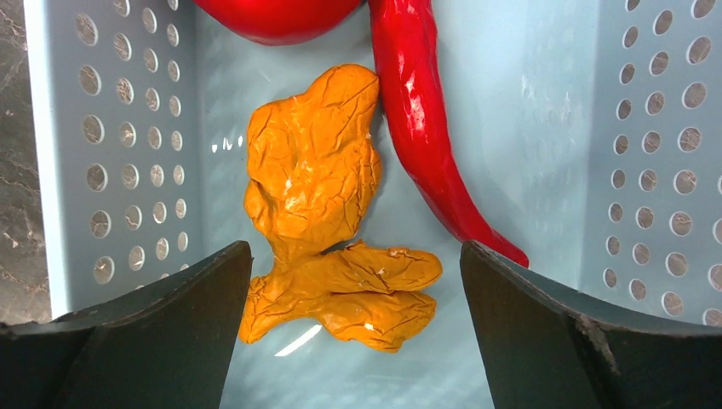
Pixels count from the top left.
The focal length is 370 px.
hey which is further back, pixel [97, 131] or pixel [369, 89]
Pixel [369, 89]
hey which is further back, pixel [637, 136] or pixel [528, 34]
Pixel [528, 34]
hey which is further back, pixel [259, 370] or pixel [316, 247]
Pixel [259, 370]
I want to know how far pixel [251, 198] is from the camera. Measure in cm.
16.0 cm
If you stretched a string from pixel [369, 89] straight to pixel [259, 370], how long would it be in cm?
15.3 cm
